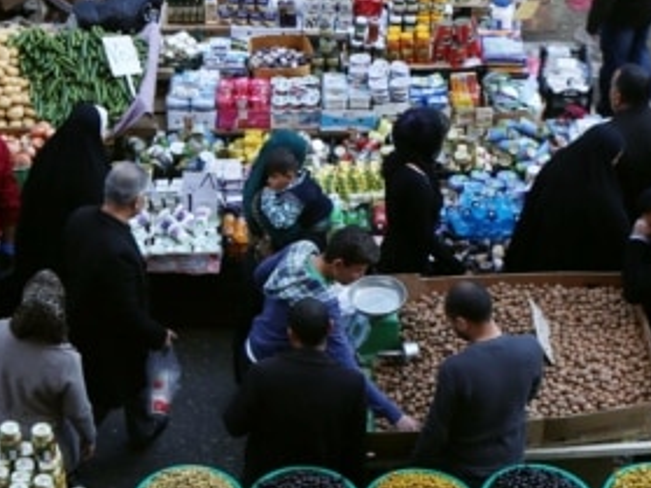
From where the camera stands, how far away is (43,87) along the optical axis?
10087mm

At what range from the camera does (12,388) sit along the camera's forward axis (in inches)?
271

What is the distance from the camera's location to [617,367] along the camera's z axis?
7.83 meters

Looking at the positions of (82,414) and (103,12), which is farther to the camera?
(103,12)

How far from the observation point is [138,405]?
8256mm

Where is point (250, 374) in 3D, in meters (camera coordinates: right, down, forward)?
(-0.31, 0.54, 6.71)

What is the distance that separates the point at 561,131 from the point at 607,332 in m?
2.34

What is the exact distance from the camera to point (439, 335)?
8.05 m

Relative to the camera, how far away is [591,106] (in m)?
10.5

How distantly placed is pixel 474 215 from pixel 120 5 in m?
3.01

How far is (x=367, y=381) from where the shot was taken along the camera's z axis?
23.1ft

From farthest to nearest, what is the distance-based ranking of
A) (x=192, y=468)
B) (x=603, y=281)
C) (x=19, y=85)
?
1. (x=19, y=85)
2. (x=603, y=281)
3. (x=192, y=468)

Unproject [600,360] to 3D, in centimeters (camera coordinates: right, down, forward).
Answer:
(131, 56, 785)

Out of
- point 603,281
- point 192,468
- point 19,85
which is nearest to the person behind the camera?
point 192,468

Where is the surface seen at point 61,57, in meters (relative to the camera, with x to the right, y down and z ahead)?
(-1.68, -1.20, 10.23)

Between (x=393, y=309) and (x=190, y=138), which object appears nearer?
(x=393, y=309)

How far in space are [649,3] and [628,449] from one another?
4.07 metres

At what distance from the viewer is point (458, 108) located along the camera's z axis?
33.0 feet

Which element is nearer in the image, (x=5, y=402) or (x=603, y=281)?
(x=5, y=402)

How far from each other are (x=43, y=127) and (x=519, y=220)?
303 centimetres

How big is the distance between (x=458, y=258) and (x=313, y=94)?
1638 mm

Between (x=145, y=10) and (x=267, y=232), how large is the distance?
10.6 ft

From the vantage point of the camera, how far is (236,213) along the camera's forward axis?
930cm
